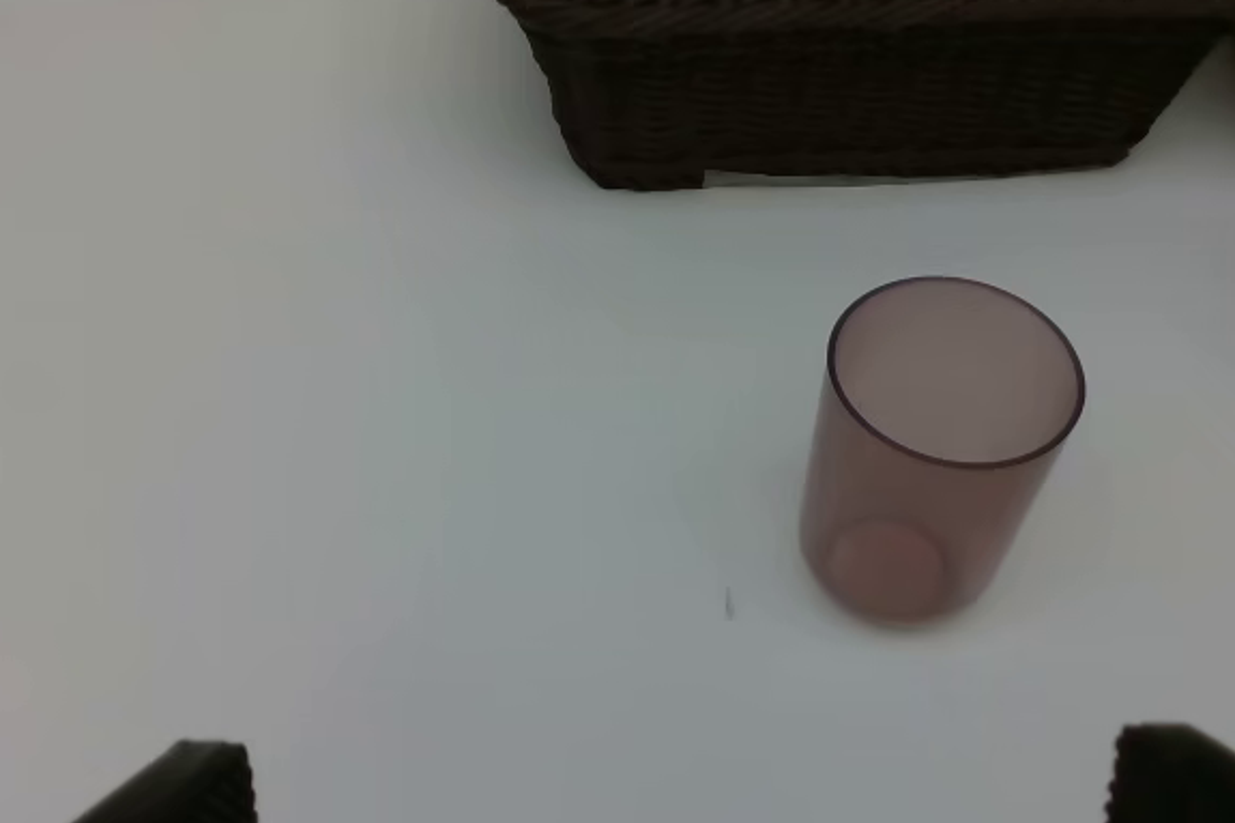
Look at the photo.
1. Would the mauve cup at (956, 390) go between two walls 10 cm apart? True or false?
true
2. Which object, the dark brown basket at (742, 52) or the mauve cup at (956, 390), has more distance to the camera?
The dark brown basket is more distant.
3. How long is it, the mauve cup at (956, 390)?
I'd say 10.4 cm.
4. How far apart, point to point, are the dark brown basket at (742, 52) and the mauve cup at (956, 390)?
I get 15.9 cm.
